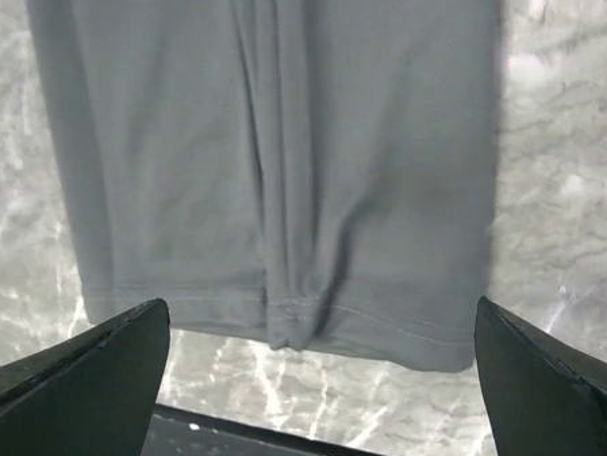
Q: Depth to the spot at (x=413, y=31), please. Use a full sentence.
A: Relative to the camera, the spot at (x=413, y=31) sits at a depth of 197 millimeters.
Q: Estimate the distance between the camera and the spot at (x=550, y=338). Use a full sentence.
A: The picture puts the spot at (x=550, y=338) at a depth of 109 millimeters.
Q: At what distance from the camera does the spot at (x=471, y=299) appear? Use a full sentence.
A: The distance between the camera and the spot at (x=471, y=299) comes out to 210 millimeters.
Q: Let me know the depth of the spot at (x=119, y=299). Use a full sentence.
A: The spot at (x=119, y=299) appears at a camera distance of 295 millimeters.
